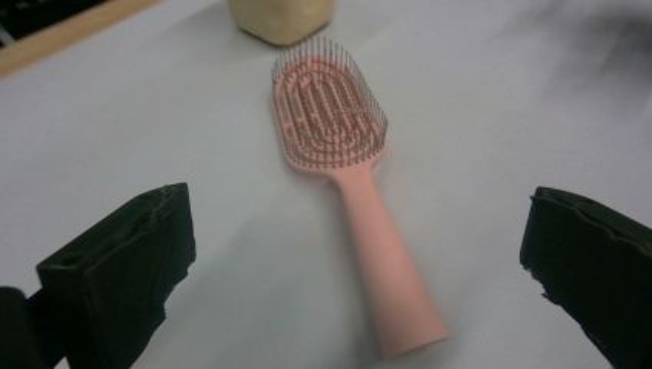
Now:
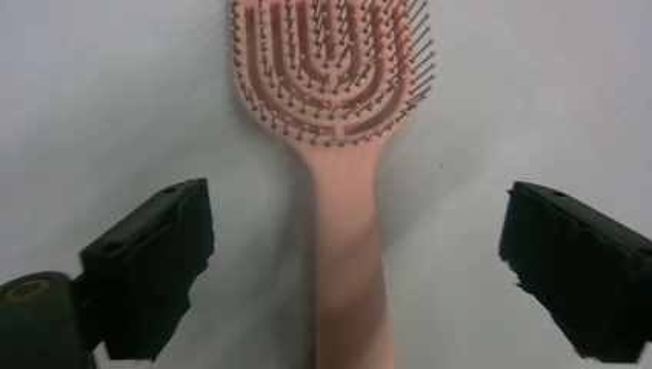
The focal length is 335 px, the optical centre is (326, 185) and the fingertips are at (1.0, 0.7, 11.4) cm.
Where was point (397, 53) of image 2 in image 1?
[365, 118]
